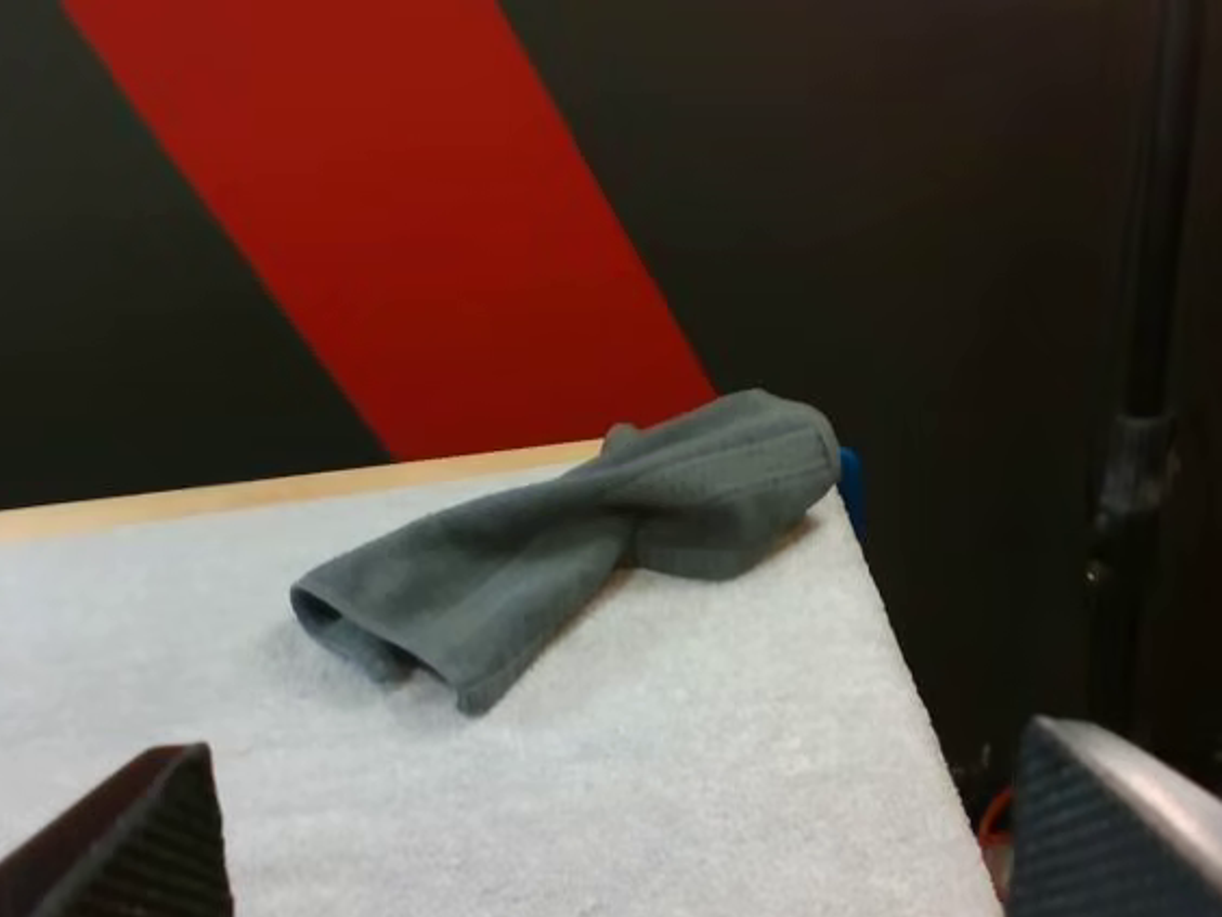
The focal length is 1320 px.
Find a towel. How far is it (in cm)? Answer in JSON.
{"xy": [458, 595], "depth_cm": 67.6}
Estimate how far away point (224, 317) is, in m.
1.078
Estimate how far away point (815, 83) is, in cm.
98.6
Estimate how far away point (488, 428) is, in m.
1.150
